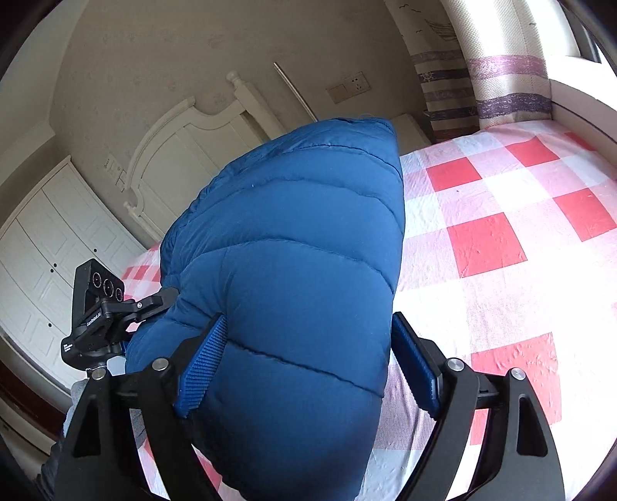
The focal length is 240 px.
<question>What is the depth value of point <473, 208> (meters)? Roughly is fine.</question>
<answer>Maybe 0.17 meters.</answer>
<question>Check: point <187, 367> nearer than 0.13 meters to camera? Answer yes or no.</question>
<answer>yes</answer>
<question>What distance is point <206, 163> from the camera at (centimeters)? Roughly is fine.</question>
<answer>Close to 128 centimeters.</answer>
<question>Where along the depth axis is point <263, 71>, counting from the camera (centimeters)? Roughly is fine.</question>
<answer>85 centimeters from the camera.</answer>
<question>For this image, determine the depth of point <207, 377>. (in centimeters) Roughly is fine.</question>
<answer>It's about 8 centimeters away.</answer>
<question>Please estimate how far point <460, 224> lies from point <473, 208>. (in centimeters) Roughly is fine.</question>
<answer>Close to 2 centimeters.</answer>
